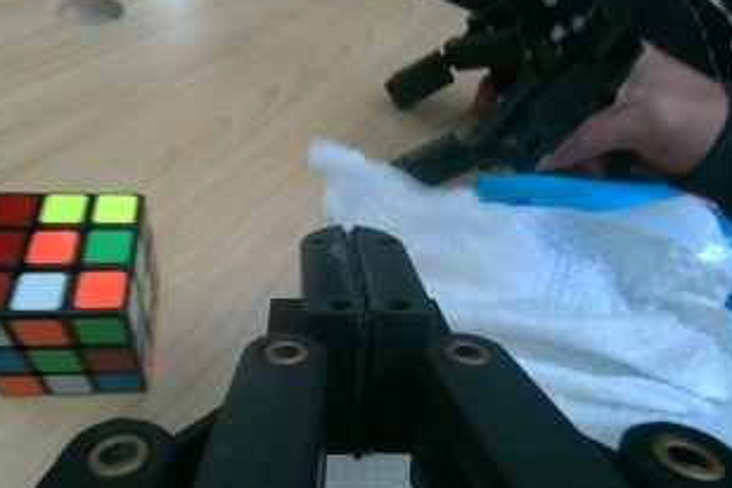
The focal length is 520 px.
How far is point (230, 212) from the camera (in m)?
0.27
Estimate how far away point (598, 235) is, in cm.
16.6
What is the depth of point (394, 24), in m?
0.43
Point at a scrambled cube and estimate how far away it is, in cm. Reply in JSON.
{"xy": [48, 316], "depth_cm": 16.1}
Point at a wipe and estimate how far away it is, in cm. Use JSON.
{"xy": [593, 290], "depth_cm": 15.5}
